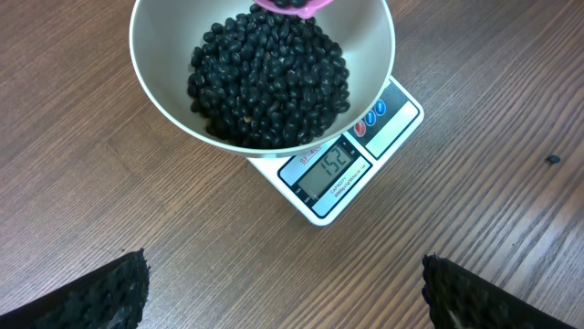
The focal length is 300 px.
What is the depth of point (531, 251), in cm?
27.5
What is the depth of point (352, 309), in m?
0.250
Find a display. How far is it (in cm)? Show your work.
Position in the image: (325, 172)
Endpoints: (305, 192), (344, 151)
Size in the image = sqrt((344 - 305)^2 + (192 - 151)^2) = 57 px
Physical size: about 5.0 cm
Distance = focal length * physical size / size in the image = 300 * 5.0 / 57 = 26.3 cm
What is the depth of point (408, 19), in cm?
32.4
